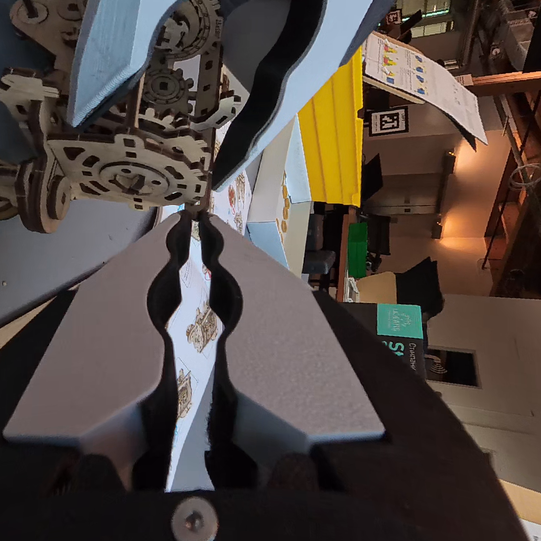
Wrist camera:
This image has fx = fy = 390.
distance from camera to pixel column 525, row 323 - 532 cm
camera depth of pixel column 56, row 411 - 6 cm
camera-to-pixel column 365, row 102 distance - 406 cm
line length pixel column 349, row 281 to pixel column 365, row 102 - 245 cm
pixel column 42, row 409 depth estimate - 6 cm
